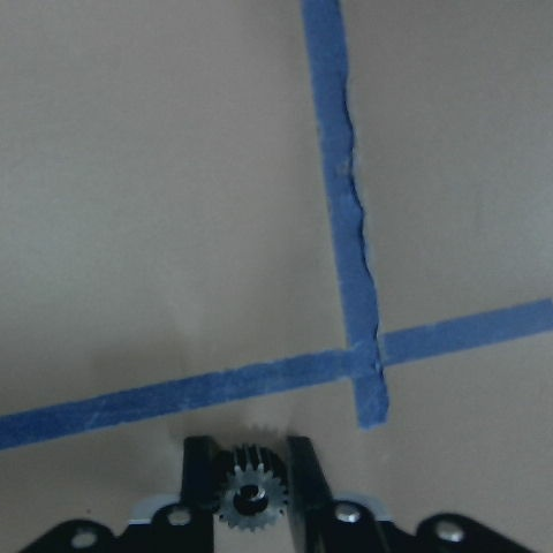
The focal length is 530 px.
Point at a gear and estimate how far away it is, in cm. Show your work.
Position in the image: (252, 498)
Edges: (248, 528), (261, 447)
Apparent size = √((261 − 248)² + (528 − 447)²) = 82 px
Real size ≈ 2.3 cm
Depth = focal length × real size / apparent size = 530 × 2.3 / 82 = 14.9 cm
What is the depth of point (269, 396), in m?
0.15
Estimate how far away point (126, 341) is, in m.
0.15
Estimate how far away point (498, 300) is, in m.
0.15
